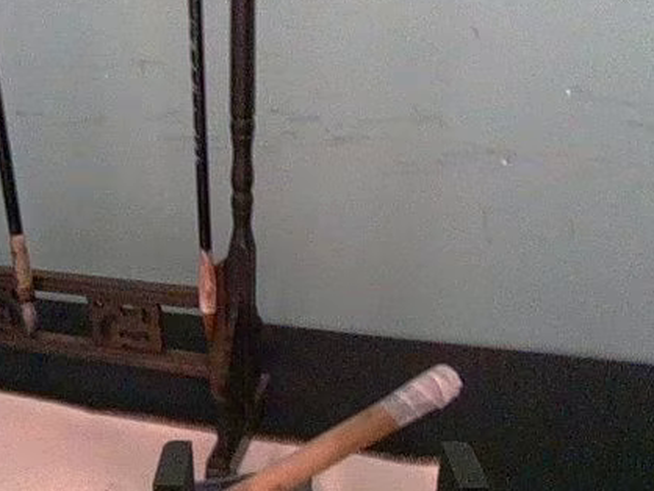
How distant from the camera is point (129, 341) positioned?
0.378 m

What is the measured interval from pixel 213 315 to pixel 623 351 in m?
0.343

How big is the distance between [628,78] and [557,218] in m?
0.106

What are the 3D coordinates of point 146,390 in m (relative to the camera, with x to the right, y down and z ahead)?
(-0.130, 0.104, 0.433)

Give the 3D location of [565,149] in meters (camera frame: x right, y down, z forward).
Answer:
(0.170, -0.068, 0.452)

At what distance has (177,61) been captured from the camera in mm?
474

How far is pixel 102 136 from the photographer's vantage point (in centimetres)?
50.9

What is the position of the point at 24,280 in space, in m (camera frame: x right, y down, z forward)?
(-0.183, 0.021, 0.360)

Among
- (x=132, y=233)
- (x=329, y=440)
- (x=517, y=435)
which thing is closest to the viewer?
(x=329, y=440)

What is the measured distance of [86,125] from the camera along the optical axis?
50.7 cm

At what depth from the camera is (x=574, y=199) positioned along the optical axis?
46.4cm

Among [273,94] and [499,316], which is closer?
[273,94]

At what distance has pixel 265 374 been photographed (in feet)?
1.405

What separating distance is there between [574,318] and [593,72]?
0.189 meters

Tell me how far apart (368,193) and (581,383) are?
21.4 cm

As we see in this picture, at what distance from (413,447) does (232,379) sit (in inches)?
5.08

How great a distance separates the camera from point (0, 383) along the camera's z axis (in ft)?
1.421

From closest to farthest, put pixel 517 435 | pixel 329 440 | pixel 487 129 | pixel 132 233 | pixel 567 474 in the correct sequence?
pixel 329 440, pixel 567 474, pixel 517 435, pixel 487 129, pixel 132 233

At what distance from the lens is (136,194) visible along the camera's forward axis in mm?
523

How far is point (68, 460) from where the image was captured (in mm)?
366

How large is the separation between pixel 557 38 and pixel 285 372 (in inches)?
11.98

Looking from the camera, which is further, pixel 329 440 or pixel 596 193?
pixel 596 193
